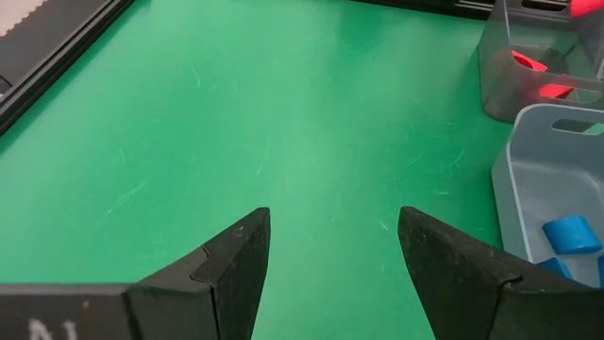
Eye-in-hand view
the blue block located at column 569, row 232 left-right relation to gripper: right
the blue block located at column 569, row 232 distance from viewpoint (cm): 29
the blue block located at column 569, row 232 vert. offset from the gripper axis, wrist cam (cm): 10 down
